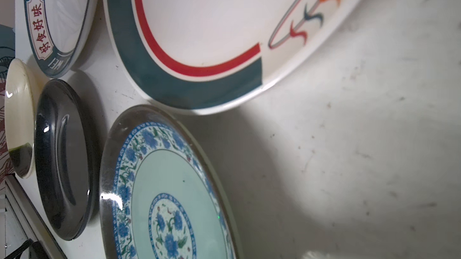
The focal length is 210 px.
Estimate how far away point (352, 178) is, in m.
0.08
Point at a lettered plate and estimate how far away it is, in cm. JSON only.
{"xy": [213, 32], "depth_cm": 10.6}
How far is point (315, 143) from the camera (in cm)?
8.7
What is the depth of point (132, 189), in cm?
15.4
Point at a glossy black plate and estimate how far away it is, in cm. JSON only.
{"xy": [66, 138], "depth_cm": 22.7}
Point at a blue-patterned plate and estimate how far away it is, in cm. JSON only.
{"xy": [168, 232], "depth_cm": 13.9}
